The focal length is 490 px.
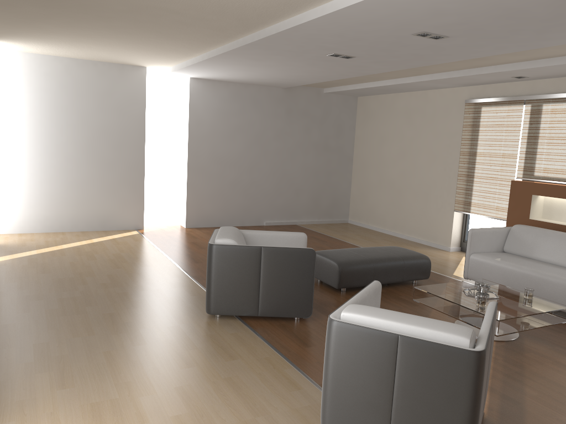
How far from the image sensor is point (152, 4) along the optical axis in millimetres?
4039

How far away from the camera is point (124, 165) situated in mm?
7742

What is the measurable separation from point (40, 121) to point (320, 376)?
19.4ft

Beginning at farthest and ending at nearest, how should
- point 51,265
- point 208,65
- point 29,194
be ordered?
point 29,194 > point 208,65 > point 51,265

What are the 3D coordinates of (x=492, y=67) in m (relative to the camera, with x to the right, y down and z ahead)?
(2.54, -1.75, 5.95)

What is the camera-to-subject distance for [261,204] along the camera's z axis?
898 centimetres

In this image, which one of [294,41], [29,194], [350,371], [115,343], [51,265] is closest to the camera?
[350,371]

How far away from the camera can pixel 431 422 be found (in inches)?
89.1

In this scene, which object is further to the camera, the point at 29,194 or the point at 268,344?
the point at 29,194

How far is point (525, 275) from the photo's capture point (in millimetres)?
5054

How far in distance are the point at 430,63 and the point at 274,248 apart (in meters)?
3.04

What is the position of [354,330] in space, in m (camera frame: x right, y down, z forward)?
(0.35, 0.58, 2.39)

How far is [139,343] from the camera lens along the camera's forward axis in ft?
11.8

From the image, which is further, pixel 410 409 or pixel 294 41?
pixel 294 41

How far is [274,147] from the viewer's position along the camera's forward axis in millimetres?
8937

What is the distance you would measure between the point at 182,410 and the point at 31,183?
5618 millimetres

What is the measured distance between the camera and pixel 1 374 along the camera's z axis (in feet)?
10.0

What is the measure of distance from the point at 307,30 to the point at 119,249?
3.91 metres

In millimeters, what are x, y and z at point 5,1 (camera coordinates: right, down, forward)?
(-2387, -1807, 4212)

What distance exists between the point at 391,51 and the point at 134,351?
3.72 metres

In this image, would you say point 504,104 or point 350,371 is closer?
point 350,371

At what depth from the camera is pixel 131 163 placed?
7.79 metres

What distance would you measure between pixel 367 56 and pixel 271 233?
2252 mm
